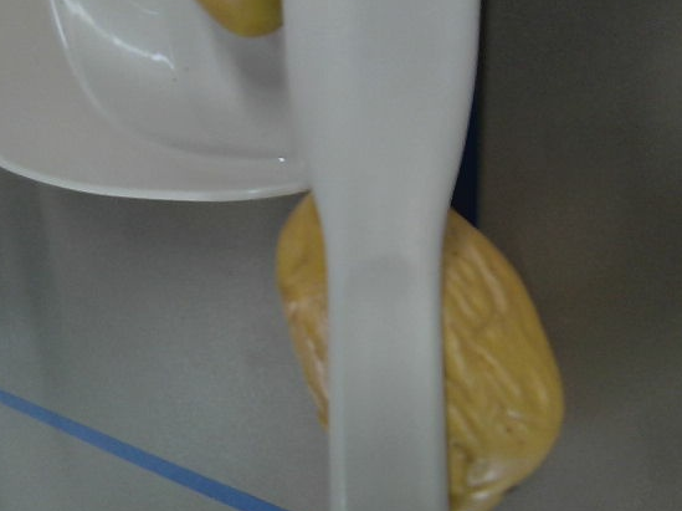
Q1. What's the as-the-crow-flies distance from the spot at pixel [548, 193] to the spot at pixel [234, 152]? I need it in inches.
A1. 4.2in.

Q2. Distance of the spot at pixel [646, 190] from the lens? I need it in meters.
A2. 0.141m.

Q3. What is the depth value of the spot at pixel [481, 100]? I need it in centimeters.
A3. 15.9cm.

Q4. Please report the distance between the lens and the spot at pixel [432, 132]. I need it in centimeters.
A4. 12.6cm.

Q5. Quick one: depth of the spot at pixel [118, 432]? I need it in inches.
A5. 11.9in.

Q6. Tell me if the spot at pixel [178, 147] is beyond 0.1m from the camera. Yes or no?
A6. Yes.

